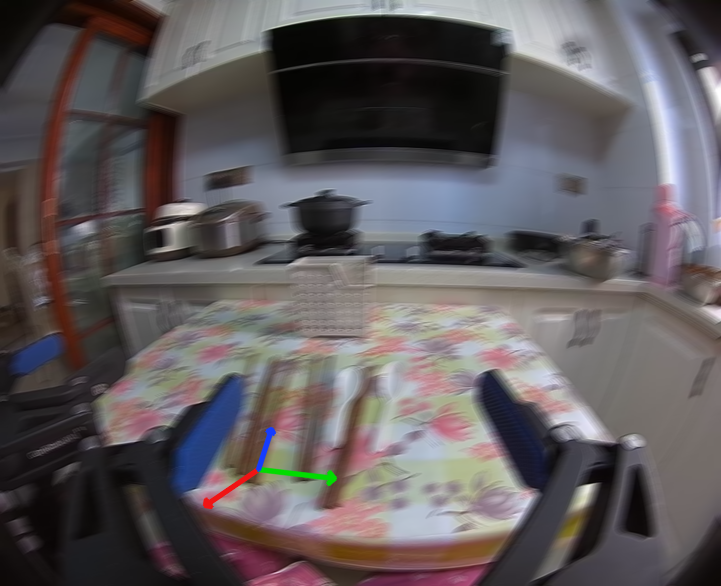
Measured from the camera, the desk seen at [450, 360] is 45.2 cm away.
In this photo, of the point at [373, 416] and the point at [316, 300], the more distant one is the point at [316, 300].
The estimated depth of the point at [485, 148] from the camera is 96.3 cm.
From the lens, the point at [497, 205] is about 114.9 cm away.
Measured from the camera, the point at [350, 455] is 26.2 cm away.
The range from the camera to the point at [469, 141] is 95.2 cm.
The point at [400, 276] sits 68.7 cm from the camera.
